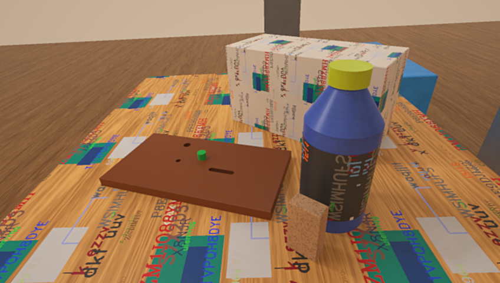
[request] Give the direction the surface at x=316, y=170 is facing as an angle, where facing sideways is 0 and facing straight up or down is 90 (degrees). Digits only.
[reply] 0
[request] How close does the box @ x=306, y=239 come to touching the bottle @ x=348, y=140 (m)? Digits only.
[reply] 0.02
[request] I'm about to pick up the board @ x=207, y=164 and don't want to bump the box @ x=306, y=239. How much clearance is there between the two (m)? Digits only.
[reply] 0.03
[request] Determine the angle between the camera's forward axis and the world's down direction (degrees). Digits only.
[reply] 59
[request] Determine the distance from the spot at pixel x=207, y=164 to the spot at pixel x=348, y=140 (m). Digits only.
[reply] 0.18
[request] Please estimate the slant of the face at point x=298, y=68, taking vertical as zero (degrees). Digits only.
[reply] 0
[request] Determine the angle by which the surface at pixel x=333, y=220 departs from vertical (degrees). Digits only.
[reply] 1
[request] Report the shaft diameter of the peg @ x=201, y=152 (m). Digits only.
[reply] 0.01
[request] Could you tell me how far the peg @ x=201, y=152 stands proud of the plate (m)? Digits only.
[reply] 0.01
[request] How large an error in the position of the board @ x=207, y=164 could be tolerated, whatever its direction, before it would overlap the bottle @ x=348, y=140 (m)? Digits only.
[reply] 0.02
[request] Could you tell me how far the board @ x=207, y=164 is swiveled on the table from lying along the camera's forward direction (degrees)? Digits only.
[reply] 71
